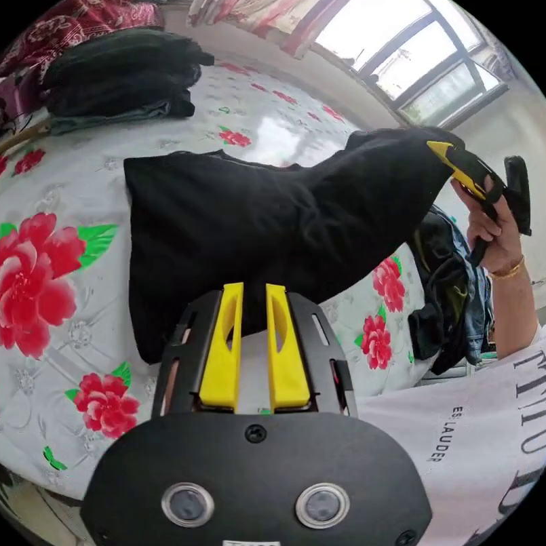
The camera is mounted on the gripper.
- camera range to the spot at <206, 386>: 6.0 cm
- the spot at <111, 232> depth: 21.0 cm
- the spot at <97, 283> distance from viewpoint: 18.0 cm
